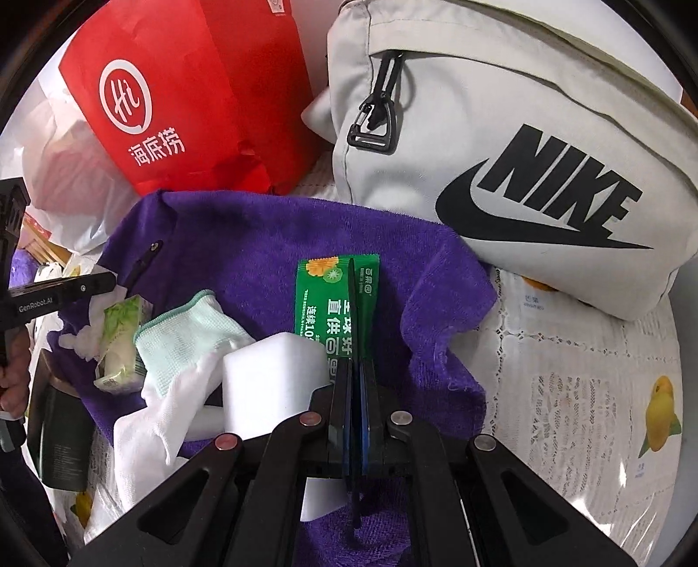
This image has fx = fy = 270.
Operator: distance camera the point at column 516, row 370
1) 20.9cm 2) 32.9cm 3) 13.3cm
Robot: 3) 13.3cm
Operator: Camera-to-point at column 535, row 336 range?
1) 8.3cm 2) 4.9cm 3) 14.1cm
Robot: 3) 14.1cm
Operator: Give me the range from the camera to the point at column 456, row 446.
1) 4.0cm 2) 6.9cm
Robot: 2) 6.9cm
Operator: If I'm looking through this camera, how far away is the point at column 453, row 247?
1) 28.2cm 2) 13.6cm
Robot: 2) 13.6cm
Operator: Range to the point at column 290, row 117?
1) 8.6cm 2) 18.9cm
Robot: 2) 18.9cm
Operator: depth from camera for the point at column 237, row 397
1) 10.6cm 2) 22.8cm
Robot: 1) 10.6cm
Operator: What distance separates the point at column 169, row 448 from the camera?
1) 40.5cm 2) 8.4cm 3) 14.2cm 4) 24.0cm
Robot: 2) 8.4cm
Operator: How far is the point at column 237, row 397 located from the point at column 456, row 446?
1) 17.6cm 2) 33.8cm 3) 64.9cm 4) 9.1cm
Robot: 4) 9.1cm
